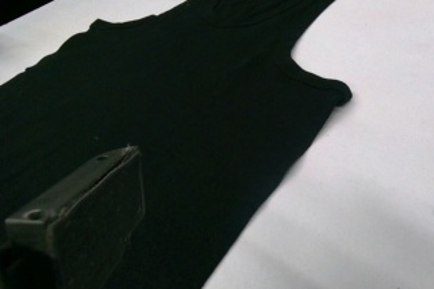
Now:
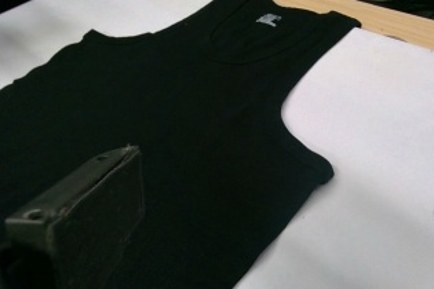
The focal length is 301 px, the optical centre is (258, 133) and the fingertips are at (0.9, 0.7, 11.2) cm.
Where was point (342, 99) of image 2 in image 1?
[349, 39]
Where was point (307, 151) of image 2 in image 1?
[323, 80]
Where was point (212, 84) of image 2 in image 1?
[220, 44]
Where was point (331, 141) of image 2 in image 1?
[344, 71]
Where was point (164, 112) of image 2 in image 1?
[175, 71]
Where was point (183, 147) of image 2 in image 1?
[197, 96]
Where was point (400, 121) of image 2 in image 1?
[408, 48]
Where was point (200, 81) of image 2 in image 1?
[207, 44]
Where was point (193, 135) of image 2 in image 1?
[206, 85]
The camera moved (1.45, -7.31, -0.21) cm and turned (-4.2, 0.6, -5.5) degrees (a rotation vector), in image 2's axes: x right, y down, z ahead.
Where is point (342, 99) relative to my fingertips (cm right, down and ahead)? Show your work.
In image 1: (349, 39)
Lens distortion: small
Without the rotation = (349, 39) rotated by (4.2, -0.6, 5.5) degrees = (358, 24)
Shift in y = 24 - 99 = -75 px
Pixels from centre = 24 - 133 = -109 px
Depth = (focal length · move down - pixels from centre · move ahead) / shift = (301 · (-7.31) - (-109) · (-0.21)) / (-75) = (-2200.31 - 22.89) / (-75) = -2223.2 / (-75) = 29.6 cm
Right of the camera = (x - centre x) · depth / focal length = (342 - 258) · 29.6 / 301 = 8.3 cm
Down from the camera = (y - centre y) · depth / focal length = (99 - 133) · 29.6 / 301 = -3.3 cm
Offset = (right, down, depth) - fingertips = (8.3, -3.3, 29.6) - (0.9, 0.7, 11.2) = (7.4, -4.0, 18.4) cm
Is that point where the fingertips would close? no
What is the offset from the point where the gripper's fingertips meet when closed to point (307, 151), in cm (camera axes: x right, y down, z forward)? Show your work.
In image 1: (323, 80)
Lens distortion: small
Without the rotation = (323, 80) rotated by (4.2, -0.6, 5.5) degrees = (327, 64)
Shift in y = 64 - 151 = -87 px
Pixels from centre = 64 - 133 = -69 px
Depth = (focal length · move down - pixels from centre · move ahead) / shift = (301 · (-7.31) - (-69) · (-0.21)) / (-87) = (-2200.31 - 14.49) / (-87) = -2214.8 / (-87) = 25.5 cm
Right of the camera = (x - centre x) · depth / focal length = (307 - 258) · 25.5 / 301 = 4.2 cm
Down from the camera = (y - centre y) · depth / focal length = (151 - 133) · 25.5 / 301 = 1.5 cm
Offset = (right, down, depth) - fingertips = (4.2, 1.5, 25.5) - (0.9, 0.7, 11.2) = (3.3, 0.8, 14.3) cm
Is that point where the fingertips would close? no
